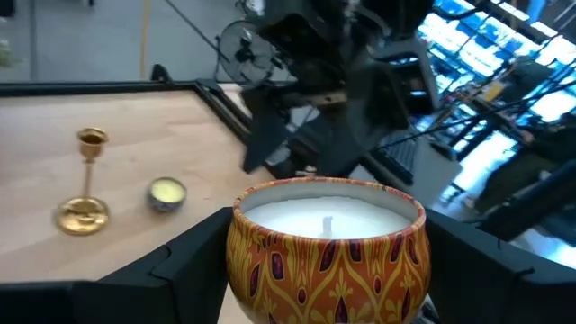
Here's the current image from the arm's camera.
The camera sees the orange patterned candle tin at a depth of 0.064 m.
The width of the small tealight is 0.060 m.
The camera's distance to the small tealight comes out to 0.496 m.
